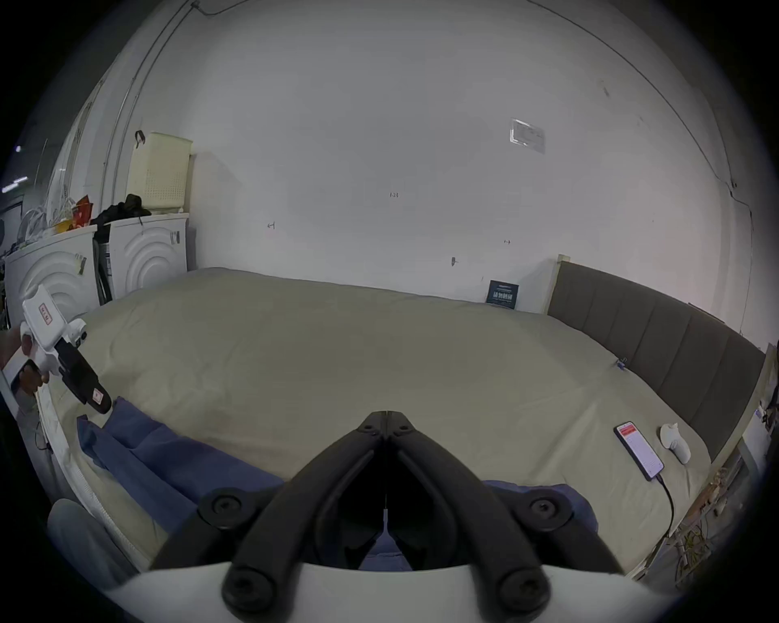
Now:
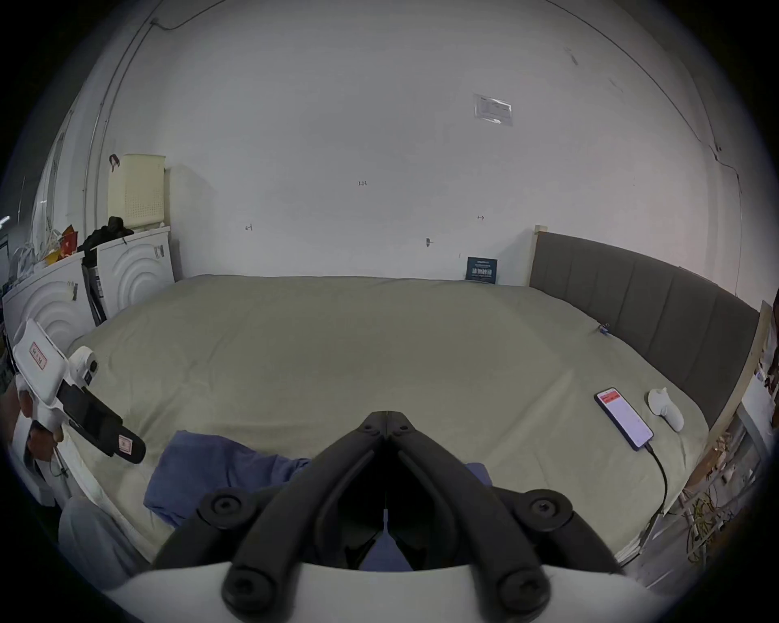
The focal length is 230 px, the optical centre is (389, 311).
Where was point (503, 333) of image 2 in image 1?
[529, 362]
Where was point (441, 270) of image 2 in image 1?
[464, 291]
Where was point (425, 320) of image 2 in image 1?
[453, 342]
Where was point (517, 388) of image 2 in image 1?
[547, 418]
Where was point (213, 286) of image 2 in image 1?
[228, 281]
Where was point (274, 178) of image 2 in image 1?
[303, 178]
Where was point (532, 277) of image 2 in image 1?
[551, 306]
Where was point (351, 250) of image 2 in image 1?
[375, 261]
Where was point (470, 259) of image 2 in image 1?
[492, 283]
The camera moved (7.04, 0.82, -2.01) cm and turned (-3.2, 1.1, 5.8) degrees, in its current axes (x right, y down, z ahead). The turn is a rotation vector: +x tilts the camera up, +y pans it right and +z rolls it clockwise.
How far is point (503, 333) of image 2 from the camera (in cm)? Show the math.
In image 1: (529, 362)
Lens distortion: too large to triangulate
Estimated depth ≈ 58.2 cm
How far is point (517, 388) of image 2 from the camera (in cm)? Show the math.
In image 1: (547, 418)
Lens distortion: too large to triangulate
Estimated depth ≈ 37.9 cm
